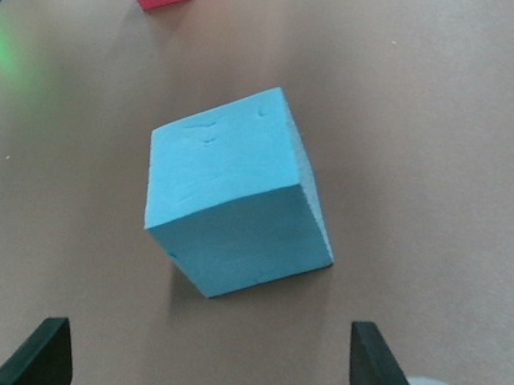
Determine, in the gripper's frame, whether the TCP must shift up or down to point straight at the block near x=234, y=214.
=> The gripper should go up.
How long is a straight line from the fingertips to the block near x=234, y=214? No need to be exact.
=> The gap is 4 cm.
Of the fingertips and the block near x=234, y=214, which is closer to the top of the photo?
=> The block near x=234, y=214 is closer to the top edge than the fingertips.
